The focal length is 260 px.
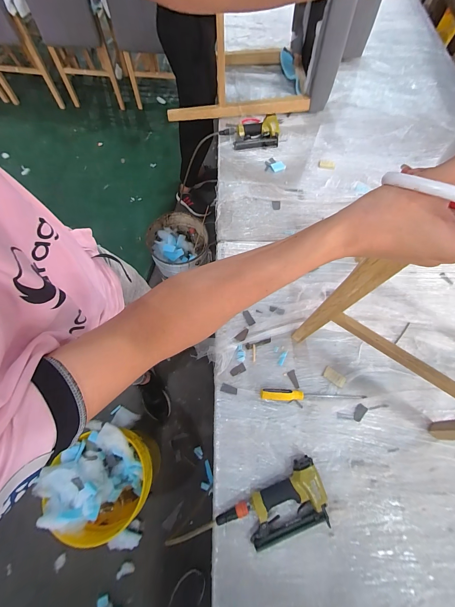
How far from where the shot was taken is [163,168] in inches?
70.13

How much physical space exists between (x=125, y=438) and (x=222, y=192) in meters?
0.933

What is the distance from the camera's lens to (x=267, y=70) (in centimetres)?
124.3

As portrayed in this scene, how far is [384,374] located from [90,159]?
84.20 inches

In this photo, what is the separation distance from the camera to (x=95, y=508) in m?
0.828

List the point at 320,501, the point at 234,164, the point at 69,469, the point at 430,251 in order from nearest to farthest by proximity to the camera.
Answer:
1. the point at 430,251
2. the point at 320,501
3. the point at 69,469
4. the point at 234,164

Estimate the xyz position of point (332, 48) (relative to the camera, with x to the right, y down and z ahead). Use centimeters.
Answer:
(38.7, -93.6, 95.4)

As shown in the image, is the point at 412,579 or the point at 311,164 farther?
the point at 311,164

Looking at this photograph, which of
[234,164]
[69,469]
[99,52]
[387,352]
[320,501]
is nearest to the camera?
[387,352]

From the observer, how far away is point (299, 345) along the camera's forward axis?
0.757 meters

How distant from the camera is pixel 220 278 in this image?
263mm

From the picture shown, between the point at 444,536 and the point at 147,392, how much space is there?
1.101m

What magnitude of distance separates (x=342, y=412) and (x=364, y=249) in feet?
2.052

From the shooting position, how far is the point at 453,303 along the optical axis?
785 millimetres

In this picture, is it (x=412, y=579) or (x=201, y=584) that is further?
(x=201, y=584)

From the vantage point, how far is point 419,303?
2.679 feet

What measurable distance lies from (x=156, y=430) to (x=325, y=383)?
2.810ft

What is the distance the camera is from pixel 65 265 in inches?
13.80

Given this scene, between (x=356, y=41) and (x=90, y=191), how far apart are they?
1672 mm

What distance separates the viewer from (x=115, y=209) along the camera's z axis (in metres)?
1.684

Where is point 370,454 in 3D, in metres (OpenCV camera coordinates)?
(0.367, 0.386, 0.665)

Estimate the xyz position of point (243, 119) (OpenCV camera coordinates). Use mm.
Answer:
(67, -797, 1123)
